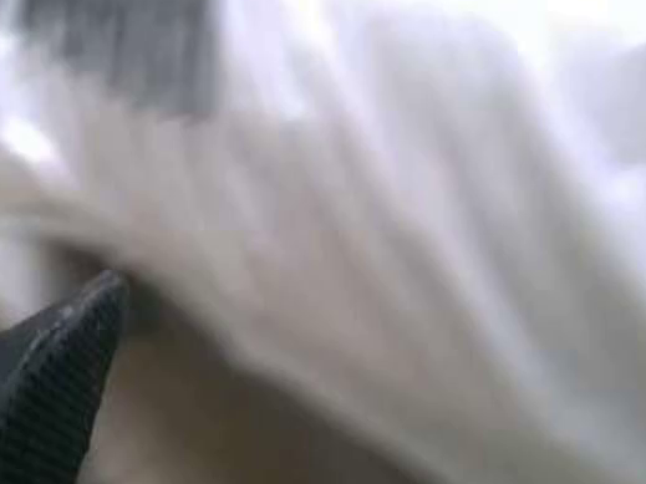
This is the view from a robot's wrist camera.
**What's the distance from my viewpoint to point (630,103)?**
That's 12.3 inches.

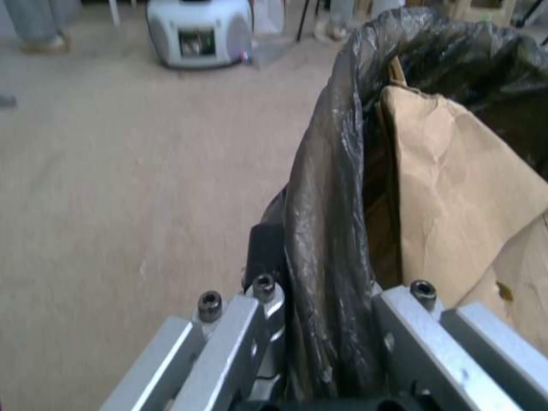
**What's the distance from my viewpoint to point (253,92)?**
That's 50.5 inches.

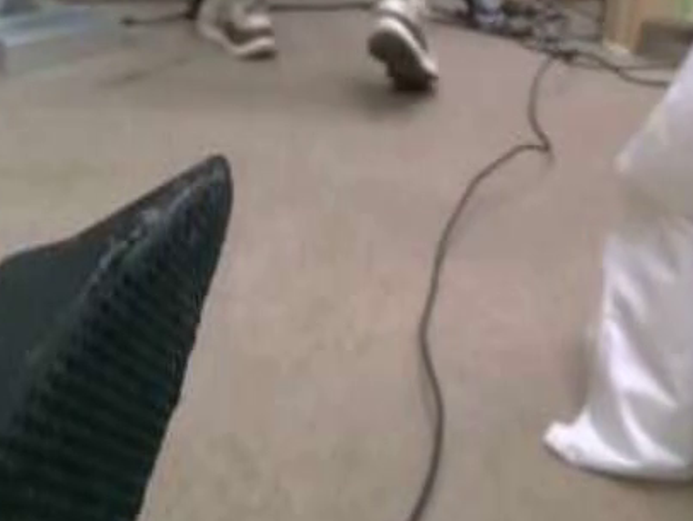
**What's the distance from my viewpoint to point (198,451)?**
That's 34.0 inches.

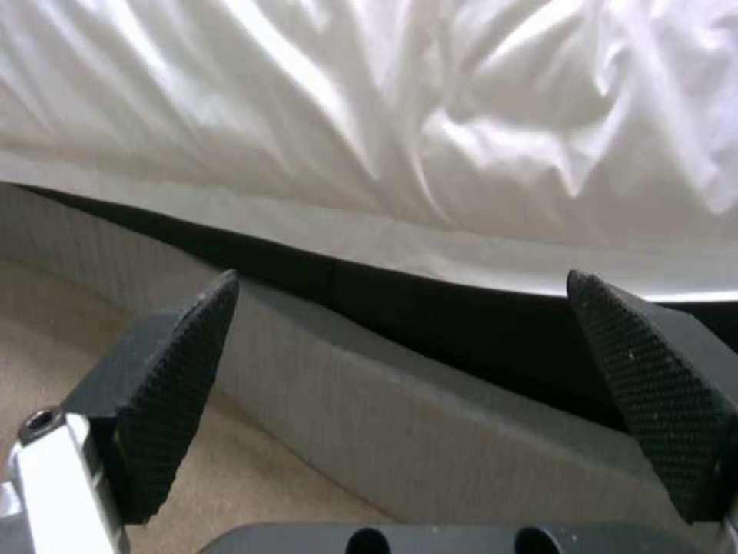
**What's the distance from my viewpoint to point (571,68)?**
That's 10.9 inches.

